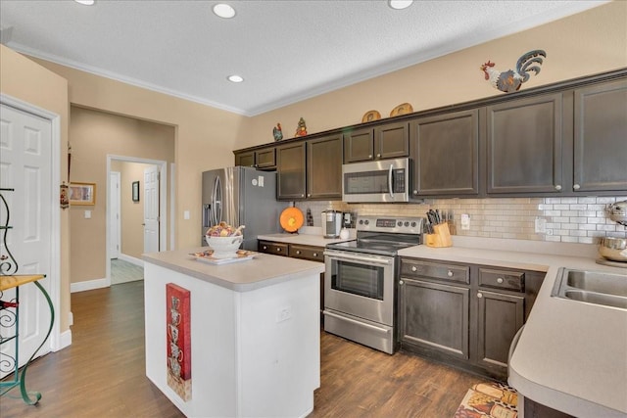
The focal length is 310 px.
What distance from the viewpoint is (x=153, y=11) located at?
96.3 inches

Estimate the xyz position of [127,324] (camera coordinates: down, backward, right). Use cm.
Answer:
(125, -334, -201)

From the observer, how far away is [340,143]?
138 inches

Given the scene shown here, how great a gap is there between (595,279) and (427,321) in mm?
1147

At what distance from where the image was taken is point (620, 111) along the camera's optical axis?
200 cm

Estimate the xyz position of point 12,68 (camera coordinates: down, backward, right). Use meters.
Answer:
(-1.06, -2.32, -2.26)

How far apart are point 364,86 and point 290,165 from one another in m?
1.34

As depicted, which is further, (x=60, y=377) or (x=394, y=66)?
(x=394, y=66)

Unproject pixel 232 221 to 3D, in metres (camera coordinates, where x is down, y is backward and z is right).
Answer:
(0.16, -3.92, -1.03)

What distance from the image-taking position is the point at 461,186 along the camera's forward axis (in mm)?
2643

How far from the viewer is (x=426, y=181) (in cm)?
284

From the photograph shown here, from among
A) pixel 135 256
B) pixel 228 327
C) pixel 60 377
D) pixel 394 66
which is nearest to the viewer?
pixel 228 327

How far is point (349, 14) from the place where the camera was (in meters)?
2.47

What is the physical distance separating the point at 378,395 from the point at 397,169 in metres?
1.89

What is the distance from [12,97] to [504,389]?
4.17m

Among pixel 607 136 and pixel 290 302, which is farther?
pixel 607 136

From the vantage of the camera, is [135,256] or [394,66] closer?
[394,66]

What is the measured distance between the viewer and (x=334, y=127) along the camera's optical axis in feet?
13.1

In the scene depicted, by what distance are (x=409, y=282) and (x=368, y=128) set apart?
1604 mm

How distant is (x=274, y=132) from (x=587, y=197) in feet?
11.5

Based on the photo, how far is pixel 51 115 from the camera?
2.67m

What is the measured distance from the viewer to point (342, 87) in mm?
3906

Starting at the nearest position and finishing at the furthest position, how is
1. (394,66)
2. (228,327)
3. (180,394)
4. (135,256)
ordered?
(228,327)
(180,394)
(394,66)
(135,256)
